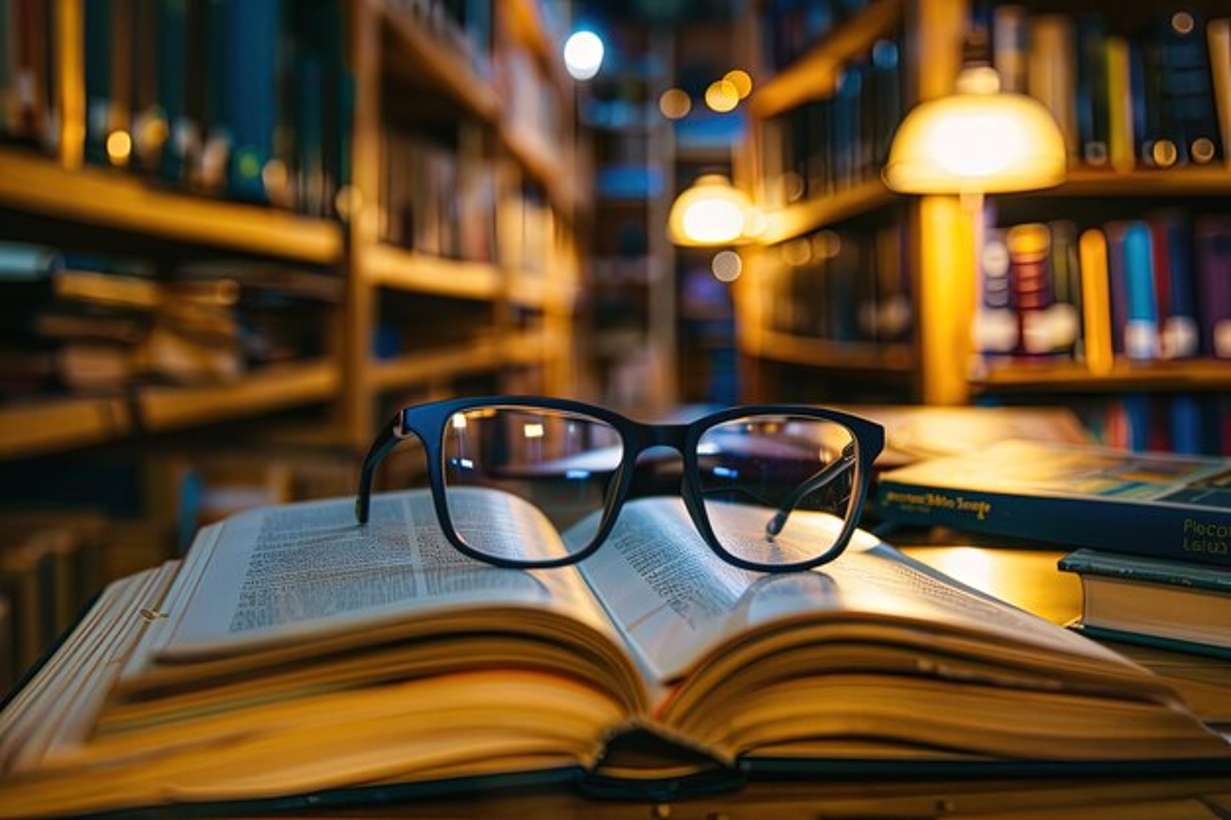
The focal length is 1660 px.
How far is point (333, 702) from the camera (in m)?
0.38
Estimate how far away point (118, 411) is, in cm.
66.3
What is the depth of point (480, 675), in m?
0.39
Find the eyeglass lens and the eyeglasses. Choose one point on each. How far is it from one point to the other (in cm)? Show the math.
Eyeglass lens: at (527, 480), depth ≈ 50.7 cm
Eyeglasses: at (592, 461), depth ≈ 49.2 cm
Offset across the image ≈ 2.1 cm
Depth offset = 50.7 − 49.2 = 1.5 cm
Total distance = √(offset across the image² + depth offset²) = √(2.1² + 1.5²) = 2.6 cm
